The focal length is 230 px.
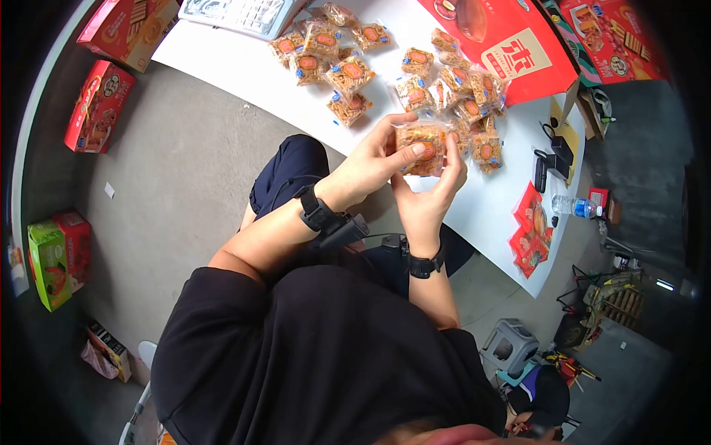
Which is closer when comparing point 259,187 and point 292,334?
point 292,334

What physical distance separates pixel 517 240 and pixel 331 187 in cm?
59.8

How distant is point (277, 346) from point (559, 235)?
105.9 centimetres

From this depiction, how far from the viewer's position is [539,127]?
1.756 feet

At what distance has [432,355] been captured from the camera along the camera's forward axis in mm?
196

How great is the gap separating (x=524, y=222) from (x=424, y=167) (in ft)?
1.609

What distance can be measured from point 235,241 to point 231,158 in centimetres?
66.7

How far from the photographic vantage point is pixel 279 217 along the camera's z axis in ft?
0.912

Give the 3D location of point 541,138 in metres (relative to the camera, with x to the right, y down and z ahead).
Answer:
(0.639, -0.268, 0.544)

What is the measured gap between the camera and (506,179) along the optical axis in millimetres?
523

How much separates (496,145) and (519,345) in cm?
144.8

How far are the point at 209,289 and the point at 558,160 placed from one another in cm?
93.4

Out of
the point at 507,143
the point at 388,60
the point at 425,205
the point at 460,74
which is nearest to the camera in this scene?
the point at 425,205

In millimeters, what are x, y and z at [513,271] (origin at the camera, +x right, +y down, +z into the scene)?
(520, 177, 593)

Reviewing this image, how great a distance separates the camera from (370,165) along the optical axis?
253 millimetres

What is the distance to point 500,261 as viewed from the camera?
0.566 m

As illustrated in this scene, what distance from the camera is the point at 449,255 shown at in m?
0.532

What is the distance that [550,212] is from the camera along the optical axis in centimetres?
60.6

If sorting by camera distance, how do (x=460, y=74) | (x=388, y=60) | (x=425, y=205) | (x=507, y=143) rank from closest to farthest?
(x=425, y=205) < (x=460, y=74) < (x=388, y=60) < (x=507, y=143)

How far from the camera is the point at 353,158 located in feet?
0.858

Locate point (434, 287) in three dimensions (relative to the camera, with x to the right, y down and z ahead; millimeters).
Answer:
(127, 110, 332)

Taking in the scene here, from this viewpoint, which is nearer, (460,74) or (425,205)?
(425,205)
